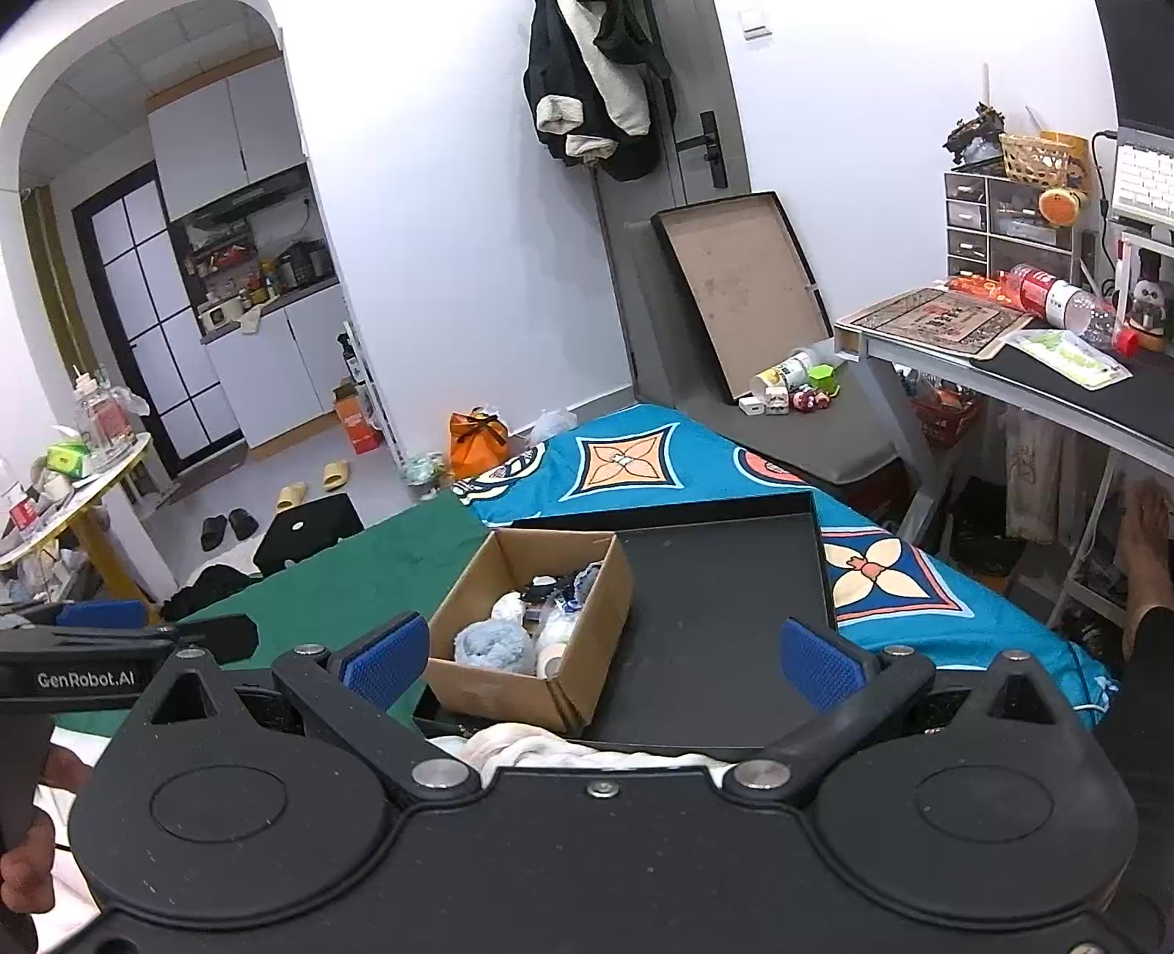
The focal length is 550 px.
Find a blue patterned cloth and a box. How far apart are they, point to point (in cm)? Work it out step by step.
Blue patterned cloth: pixel (646, 455), depth ≈ 87.3 cm
Box: pixel (560, 704), depth ≈ 43.0 cm
Offset across the image ≈ 25.2 cm
Depth offset = 87.3 - 43.0 = 44.3 cm
Straight-line distance = sqrt(offset across the image^2 + depth offset^2) = sqrt(25.2^2 + 44.3^2) = 51.0 cm
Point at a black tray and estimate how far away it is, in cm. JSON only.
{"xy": [719, 571], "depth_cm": 61.3}
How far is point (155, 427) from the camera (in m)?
2.509
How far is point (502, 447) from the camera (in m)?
1.703
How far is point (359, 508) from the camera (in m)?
1.855
